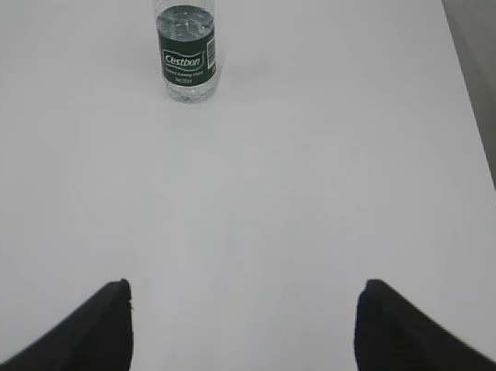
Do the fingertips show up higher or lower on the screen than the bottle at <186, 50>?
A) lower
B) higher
A) lower
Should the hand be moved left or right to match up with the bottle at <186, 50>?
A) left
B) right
A) left
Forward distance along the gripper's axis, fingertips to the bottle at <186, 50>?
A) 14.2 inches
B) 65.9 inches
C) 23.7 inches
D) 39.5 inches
A) 14.2 inches
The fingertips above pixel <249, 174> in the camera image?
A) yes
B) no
B) no
